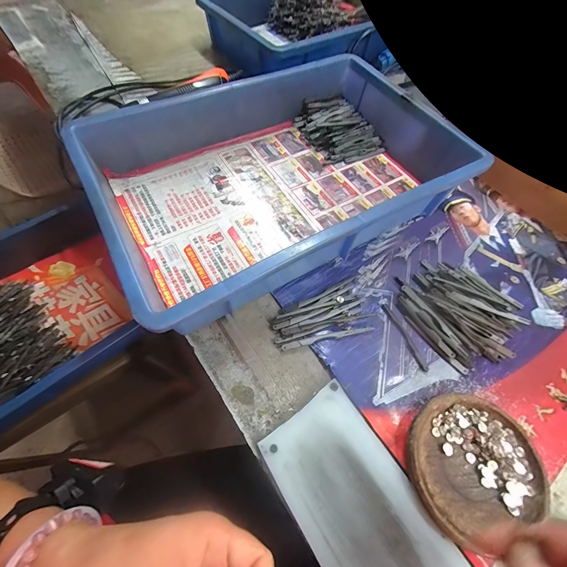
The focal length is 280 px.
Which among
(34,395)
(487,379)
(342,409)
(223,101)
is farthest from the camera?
(223,101)

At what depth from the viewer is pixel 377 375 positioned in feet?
0.923

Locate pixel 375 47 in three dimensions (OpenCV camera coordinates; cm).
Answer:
(17.8, -45.9, 54.2)

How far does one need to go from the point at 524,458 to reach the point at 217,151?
505mm

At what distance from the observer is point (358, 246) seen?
1.169 feet

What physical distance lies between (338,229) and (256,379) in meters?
0.167

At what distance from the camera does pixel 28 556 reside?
177mm

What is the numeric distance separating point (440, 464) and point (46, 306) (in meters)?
0.599

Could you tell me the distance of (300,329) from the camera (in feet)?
0.967

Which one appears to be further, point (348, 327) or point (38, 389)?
point (38, 389)

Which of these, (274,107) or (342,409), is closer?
(342,409)

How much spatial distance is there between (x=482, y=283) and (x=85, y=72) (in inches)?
28.72

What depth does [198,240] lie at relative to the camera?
343 millimetres

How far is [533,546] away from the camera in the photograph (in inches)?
5.60

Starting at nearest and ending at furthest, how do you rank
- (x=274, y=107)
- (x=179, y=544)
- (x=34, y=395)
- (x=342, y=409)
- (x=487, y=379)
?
(x=179, y=544) → (x=342, y=409) → (x=487, y=379) → (x=34, y=395) → (x=274, y=107)

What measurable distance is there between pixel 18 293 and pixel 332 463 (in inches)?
21.75

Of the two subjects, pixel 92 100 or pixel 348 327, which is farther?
pixel 92 100

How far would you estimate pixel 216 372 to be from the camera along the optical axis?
0.897ft

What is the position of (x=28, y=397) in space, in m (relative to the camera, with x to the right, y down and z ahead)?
(-0.321, 0.143, 0.350)

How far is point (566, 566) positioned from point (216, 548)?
0.607ft

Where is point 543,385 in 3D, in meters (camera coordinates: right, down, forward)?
(0.270, 0.106, 0.289)

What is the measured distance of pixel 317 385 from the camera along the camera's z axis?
0.274m

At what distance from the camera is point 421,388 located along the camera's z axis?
277 mm
